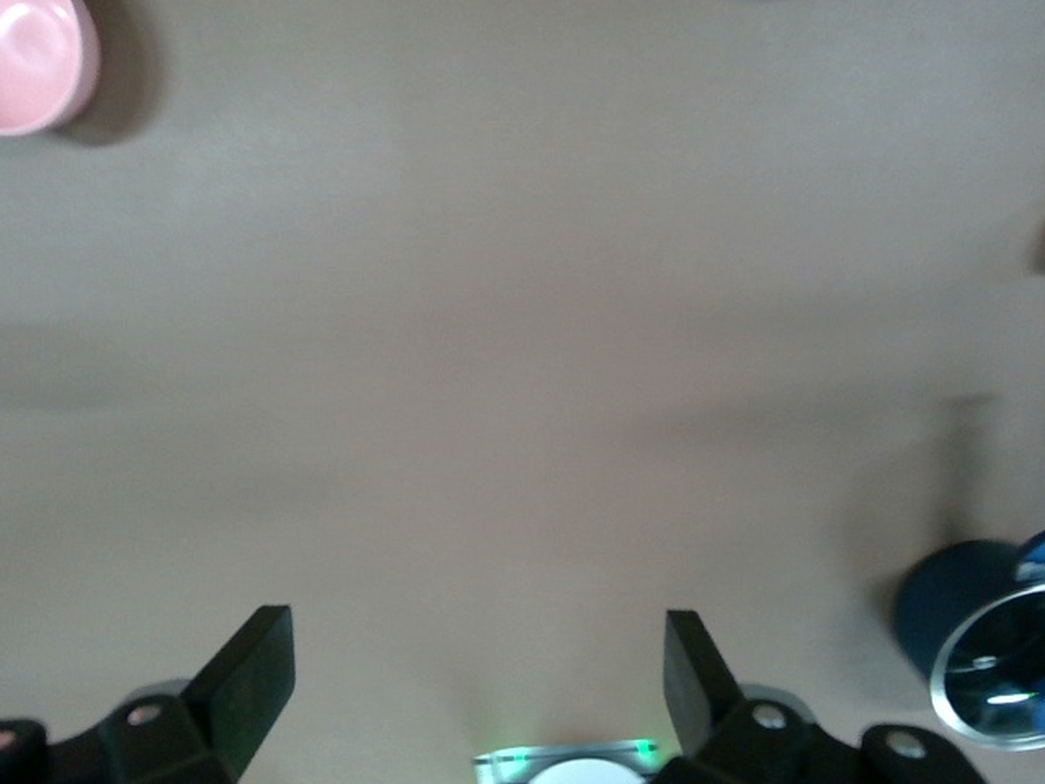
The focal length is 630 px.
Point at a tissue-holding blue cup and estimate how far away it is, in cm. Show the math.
Pixel: (970, 603)
Edge pixels: (969, 541), (969, 737)
Size in the image = 737 − 541 = 196 px
Actual size ≈ 17.1 cm
Depth = focal length × actual size ÷ size in the image = 630 × 17.1 ÷ 196 = 55.0 cm
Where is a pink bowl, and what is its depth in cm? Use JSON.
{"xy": [49, 36], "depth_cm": 46.9}
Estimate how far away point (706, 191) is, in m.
0.509
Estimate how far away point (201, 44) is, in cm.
47.9
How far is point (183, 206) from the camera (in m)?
0.515
